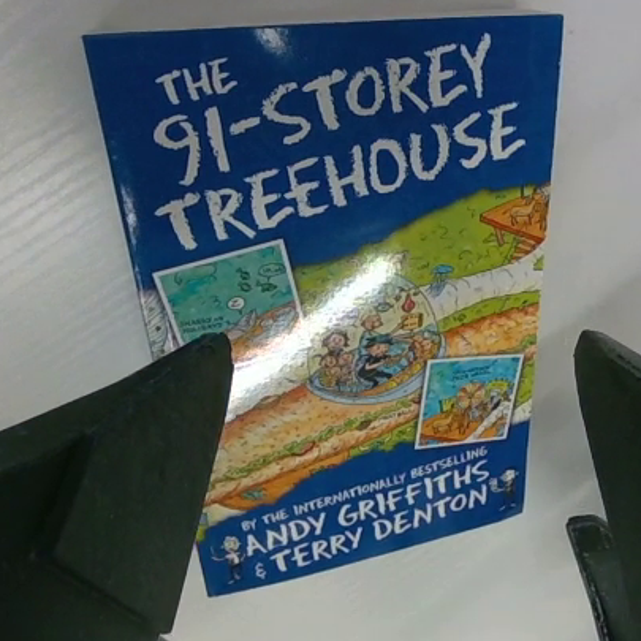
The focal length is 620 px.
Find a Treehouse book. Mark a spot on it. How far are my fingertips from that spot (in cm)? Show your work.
Where the fingertips would meet: at (401, 350), depth ≈ 14.9 cm
Treehouse book: at (334, 190), depth ≈ 18.1 cm
Forward = object depth - fingertip depth = 18.1 - 14.9 = 3.2 cm
Right of the fingertips ≈ -1.9 cm
Down from the fingertips ≈ -4.2 cm
Straight-line distance = sqrt(forward^2 + right^2 + down^2) = sqrt(3.2^2 + (-1.9)^2 + (-4.2)^2) = 5.6 cm
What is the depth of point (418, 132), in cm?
18.1
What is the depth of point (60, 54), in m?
0.171
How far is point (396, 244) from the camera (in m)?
0.193
